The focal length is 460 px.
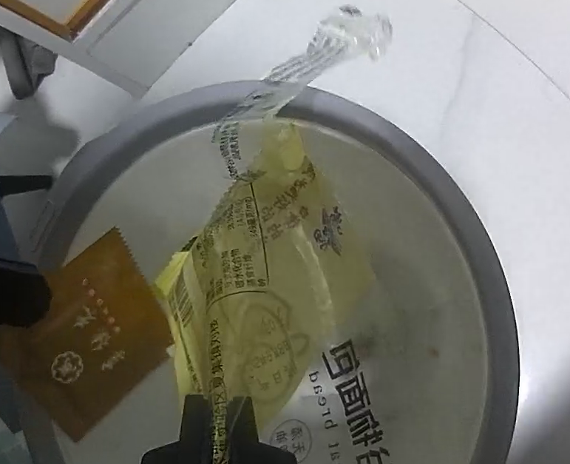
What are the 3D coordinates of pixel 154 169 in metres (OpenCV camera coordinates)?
(-0.051, -0.026, 0.176)

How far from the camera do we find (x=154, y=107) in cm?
16.5

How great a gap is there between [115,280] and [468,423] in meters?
0.119

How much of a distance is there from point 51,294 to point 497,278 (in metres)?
0.132

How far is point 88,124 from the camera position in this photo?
1.648 feet

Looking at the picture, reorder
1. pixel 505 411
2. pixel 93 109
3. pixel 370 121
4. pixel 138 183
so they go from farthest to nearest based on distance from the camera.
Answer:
pixel 93 109
pixel 138 183
pixel 370 121
pixel 505 411

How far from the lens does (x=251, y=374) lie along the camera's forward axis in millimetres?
110

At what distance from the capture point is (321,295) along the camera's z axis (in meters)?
0.120

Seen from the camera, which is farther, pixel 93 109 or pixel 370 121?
pixel 93 109

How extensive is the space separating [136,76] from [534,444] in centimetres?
50.8

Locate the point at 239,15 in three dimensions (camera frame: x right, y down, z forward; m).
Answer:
(-0.041, -0.233, 0.449)

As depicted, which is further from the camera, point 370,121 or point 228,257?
point 370,121

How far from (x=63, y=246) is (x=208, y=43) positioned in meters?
0.352

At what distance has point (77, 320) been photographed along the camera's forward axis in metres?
0.133

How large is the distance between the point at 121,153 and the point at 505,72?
1.106 feet

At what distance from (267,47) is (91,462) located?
1.309ft

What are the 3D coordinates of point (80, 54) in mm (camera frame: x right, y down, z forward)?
(-185, -175, 380)

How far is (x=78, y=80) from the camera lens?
1.712 ft

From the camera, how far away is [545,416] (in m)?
0.303

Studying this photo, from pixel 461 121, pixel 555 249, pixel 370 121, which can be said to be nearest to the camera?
pixel 370 121

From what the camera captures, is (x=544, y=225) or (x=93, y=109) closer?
(x=544, y=225)

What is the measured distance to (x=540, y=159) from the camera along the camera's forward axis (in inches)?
13.21

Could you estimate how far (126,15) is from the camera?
1.230ft
